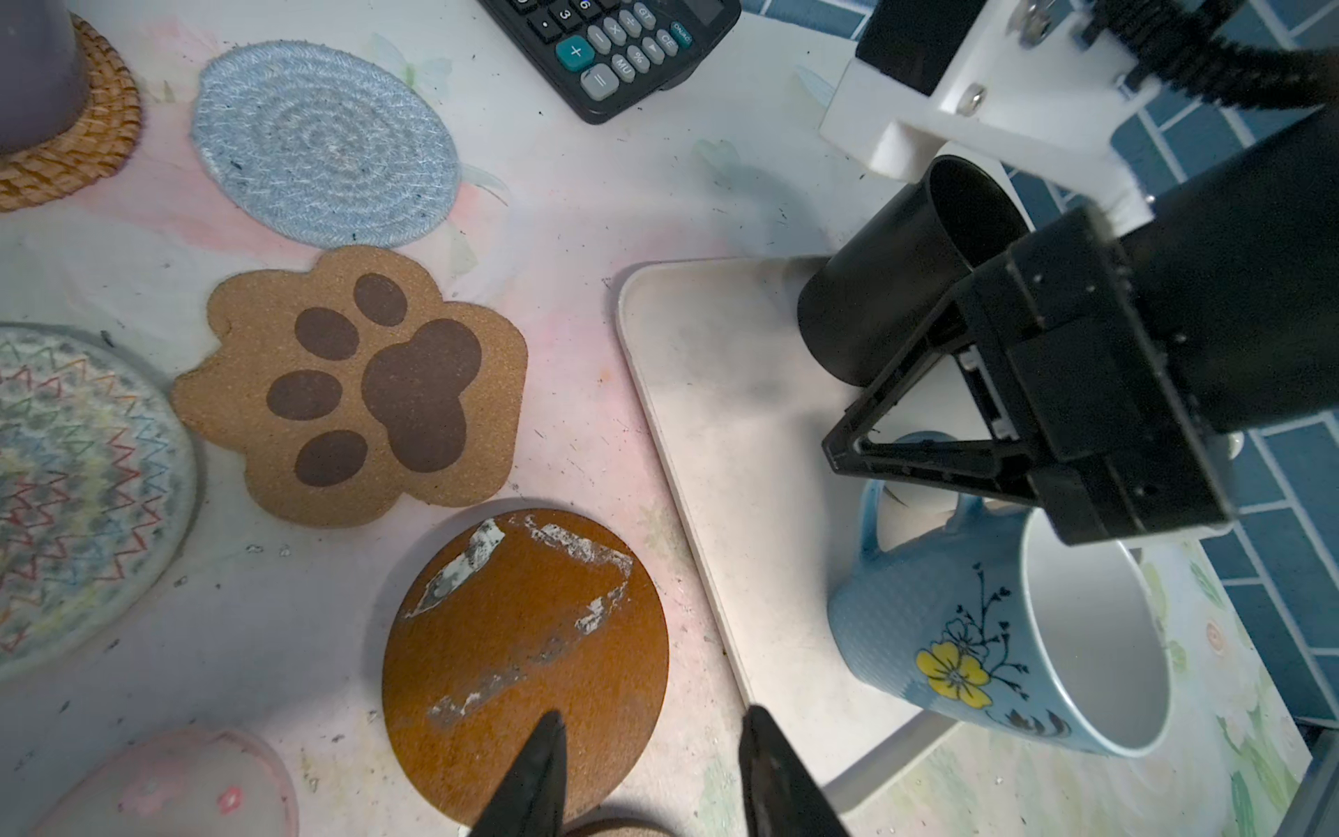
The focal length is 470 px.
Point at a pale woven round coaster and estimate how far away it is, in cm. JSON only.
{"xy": [100, 141], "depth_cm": 18.1}
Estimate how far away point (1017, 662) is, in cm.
15.6
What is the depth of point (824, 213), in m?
0.360
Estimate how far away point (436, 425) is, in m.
0.200
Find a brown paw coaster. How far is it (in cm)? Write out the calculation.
Position in the image: (360, 381)
Endpoints: (326, 526), (370, 248)
Span in the image = √((370 - 326)² + (526 - 248)²) = 281 px
True span ≈ 11.7 cm
Depth = focal length × true span / span in the image = 470 × 11.7 / 281 = 19.6 cm
